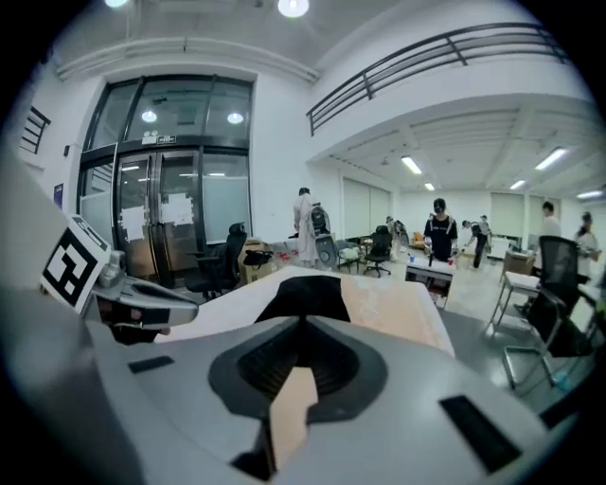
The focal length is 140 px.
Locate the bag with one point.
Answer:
[309,296]

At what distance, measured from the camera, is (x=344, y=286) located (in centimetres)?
56.1

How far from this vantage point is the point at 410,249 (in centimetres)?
510.4

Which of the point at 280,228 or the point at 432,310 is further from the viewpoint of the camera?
the point at 280,228

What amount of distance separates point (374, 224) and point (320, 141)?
11.696 feet

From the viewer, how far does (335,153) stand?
2927 millimetres

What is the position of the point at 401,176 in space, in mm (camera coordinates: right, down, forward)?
(3217, -2317, 3970)

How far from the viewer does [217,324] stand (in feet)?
1.093

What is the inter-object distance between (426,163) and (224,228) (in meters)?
5.007

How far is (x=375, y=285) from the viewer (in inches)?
21.42

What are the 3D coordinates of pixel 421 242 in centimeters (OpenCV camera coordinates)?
(474.2, -12.7, 484.0)

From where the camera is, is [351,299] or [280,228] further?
[280,228]

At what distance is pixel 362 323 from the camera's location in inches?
13.31

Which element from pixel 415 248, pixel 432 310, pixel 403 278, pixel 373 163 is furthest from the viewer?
pixel 415 248

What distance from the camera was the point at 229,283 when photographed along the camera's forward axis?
149.1 cm

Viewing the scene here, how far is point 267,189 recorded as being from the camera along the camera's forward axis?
8.268 feet

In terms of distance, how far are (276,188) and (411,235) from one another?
5680mm

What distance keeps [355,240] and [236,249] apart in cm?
369.6
